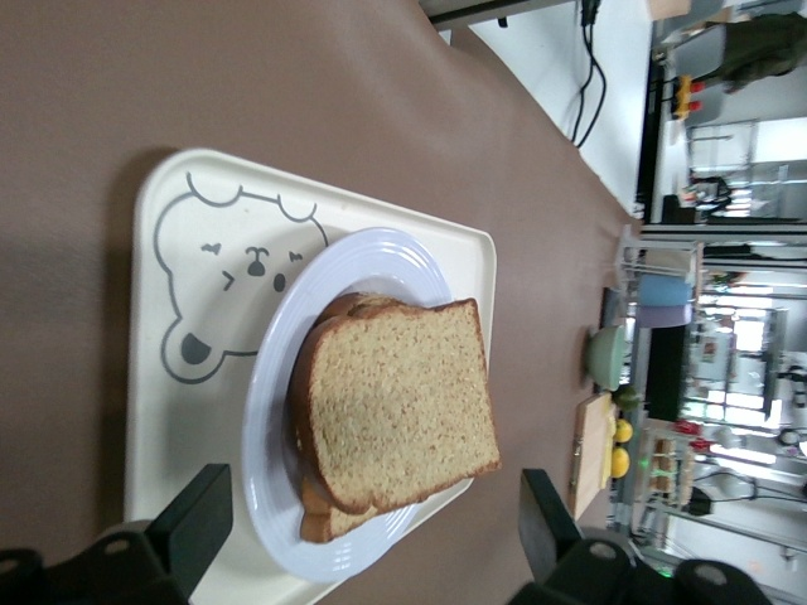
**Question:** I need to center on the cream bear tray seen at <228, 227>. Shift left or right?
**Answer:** left

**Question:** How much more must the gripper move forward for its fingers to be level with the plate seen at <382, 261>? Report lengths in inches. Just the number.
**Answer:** 6.2

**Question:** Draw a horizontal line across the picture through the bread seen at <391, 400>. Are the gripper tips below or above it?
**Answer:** below

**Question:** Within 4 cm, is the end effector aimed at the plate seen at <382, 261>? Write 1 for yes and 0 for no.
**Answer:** 0

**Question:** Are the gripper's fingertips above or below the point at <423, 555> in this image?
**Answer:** above

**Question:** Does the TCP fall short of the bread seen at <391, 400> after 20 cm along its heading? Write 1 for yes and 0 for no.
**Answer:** 0

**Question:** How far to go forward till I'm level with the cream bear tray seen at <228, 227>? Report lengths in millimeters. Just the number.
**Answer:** 96

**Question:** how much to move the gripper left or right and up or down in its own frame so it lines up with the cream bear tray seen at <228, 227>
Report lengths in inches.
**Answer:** left: 3.2 and up: 3.8

